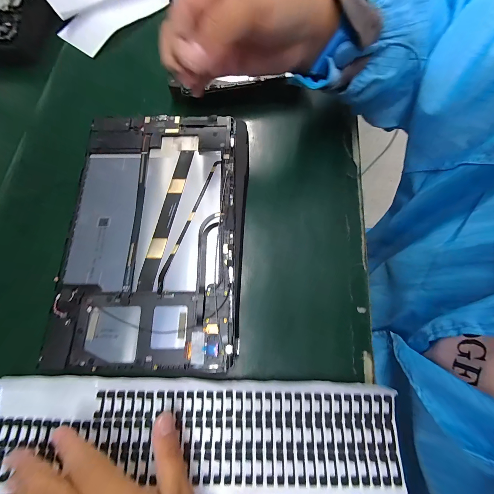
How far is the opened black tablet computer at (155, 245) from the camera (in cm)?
21.6
